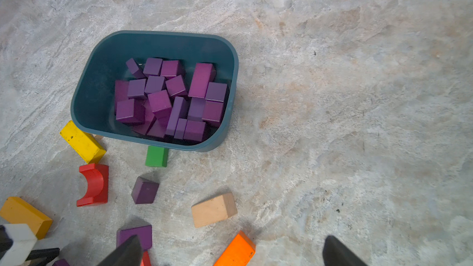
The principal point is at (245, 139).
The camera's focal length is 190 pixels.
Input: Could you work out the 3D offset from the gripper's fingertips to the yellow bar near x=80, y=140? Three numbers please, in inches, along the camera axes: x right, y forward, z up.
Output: -10.7, 9.0, 1.9
